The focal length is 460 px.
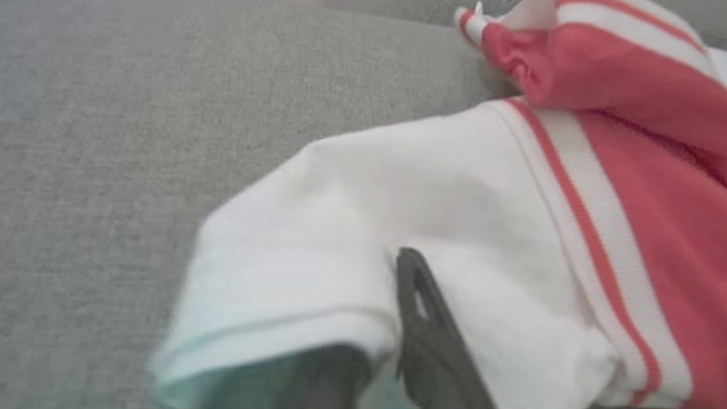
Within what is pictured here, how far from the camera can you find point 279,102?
163mm

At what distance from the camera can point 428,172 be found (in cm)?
10.7

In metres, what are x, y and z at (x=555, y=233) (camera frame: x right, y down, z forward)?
(0.045, 0.007, 0.104)

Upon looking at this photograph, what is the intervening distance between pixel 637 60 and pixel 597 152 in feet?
0.076

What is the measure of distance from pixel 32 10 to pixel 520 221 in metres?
0.207

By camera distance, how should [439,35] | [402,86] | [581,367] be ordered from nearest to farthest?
1. [581,367]
2. [402,86]
3. [439,35]

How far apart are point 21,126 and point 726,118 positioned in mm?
201

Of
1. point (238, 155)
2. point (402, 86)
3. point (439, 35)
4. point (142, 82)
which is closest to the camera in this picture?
point (238, 155)

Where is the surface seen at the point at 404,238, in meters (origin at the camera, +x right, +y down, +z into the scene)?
(0.010, 0.008, 0.105)

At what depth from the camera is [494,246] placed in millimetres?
104

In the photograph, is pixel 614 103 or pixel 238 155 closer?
pixel 614 103

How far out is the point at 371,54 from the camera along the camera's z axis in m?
0.197

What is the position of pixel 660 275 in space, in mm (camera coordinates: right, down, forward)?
(69, 17, 101)

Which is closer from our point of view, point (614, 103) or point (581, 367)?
point (581, 367)

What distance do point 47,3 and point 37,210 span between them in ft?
0.402

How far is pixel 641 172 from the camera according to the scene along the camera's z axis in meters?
0.111

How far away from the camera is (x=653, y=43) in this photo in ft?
0.359

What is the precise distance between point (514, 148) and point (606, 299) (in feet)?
0.135

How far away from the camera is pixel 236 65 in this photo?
0.177 m

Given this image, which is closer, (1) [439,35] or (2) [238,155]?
(2) [238,155]

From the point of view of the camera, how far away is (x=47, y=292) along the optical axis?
103mm

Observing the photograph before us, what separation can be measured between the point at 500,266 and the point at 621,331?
0.097ft

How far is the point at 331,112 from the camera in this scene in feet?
0.534
